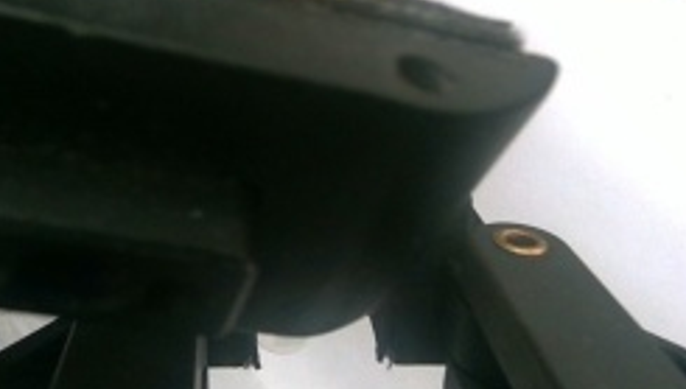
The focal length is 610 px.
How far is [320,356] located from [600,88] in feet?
0.557

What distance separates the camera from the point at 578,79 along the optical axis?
0.909ft

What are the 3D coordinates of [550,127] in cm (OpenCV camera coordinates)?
(8.3, -2.8, 26.2)

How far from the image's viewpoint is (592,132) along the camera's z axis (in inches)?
10.33

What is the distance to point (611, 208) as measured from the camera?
243mm

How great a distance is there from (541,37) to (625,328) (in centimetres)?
23.9

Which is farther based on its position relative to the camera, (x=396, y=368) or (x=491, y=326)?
(x=396, y=368)

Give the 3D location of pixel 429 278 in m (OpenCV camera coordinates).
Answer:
(0.013, 0.012, 0.095)

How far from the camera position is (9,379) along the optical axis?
0.224ft

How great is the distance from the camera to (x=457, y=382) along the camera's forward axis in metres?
0.096

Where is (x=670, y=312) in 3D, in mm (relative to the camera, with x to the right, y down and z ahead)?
(108, 39, 224)

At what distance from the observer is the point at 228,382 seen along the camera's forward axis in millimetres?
195

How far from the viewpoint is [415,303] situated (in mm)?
96

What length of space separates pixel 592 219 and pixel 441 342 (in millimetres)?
160

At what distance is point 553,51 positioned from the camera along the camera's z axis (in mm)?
285

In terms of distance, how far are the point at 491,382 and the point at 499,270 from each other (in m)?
0.016

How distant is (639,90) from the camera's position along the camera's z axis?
277 millimetres

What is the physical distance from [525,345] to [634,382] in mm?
11

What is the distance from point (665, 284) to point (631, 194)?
36mm
